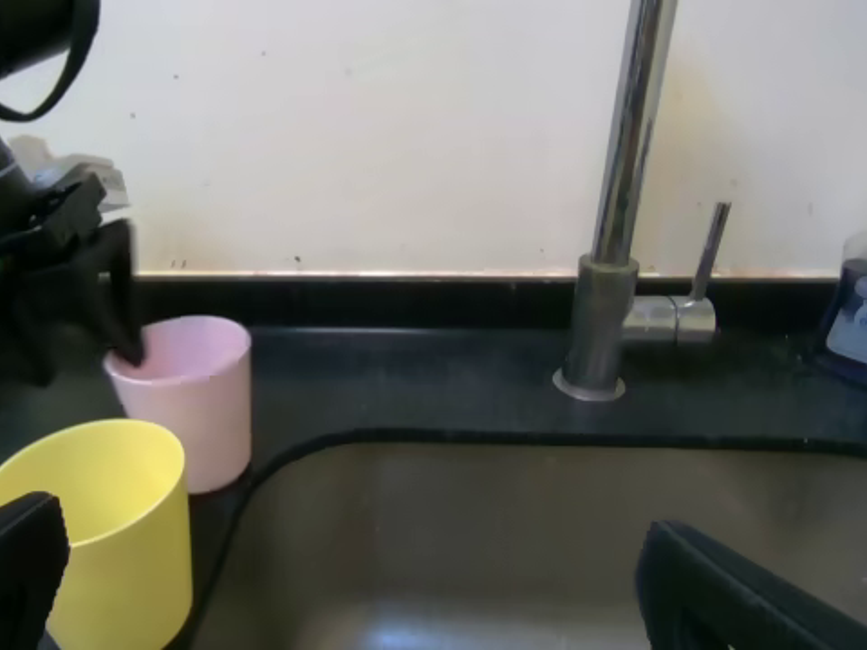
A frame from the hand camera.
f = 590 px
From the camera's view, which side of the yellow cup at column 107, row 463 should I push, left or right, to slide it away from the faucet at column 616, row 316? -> right
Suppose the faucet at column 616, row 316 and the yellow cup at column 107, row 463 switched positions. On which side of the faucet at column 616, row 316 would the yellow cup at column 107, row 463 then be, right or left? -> right
